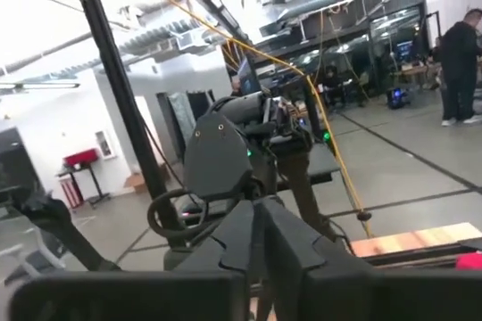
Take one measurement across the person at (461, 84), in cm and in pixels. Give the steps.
True size: about 139.1 cm
Edges: (461, 20), (461, 121)
Size in the image = 121 - 20 = 101 px
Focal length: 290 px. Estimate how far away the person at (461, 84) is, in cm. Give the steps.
Distance = focal length * true size / size in the image = 290 * 139.1 / 101 = 399.4 cm
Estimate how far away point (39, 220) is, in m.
0.70
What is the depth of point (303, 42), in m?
5.60
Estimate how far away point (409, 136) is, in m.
4.43
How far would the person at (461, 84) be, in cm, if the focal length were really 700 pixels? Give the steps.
Distance = focal length * true size / size in the image = 700 * 139.1 / 101 = 964.1 cm
